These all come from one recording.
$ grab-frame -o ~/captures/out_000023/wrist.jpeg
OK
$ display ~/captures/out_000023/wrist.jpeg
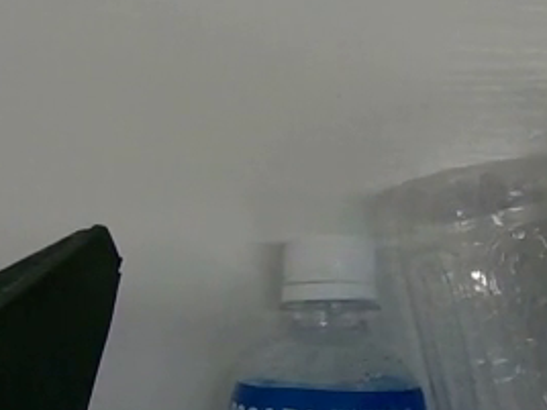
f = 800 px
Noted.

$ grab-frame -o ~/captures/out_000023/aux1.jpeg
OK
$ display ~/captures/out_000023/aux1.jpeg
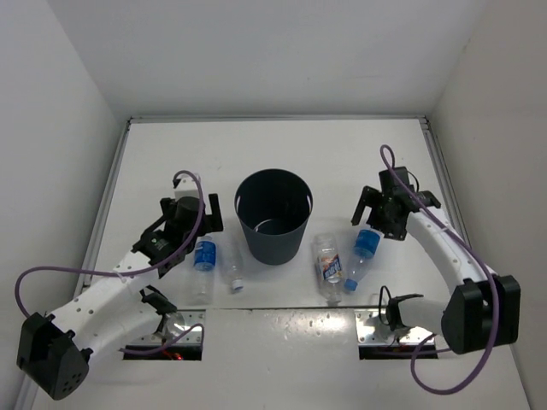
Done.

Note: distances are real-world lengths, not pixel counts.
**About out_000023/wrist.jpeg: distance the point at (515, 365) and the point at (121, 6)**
7.6 inches

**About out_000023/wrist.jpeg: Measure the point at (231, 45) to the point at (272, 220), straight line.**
2.6 inches

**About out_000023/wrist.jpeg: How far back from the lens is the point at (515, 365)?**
10.8 inches

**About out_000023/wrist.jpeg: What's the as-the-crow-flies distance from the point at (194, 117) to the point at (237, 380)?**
3.7 inches

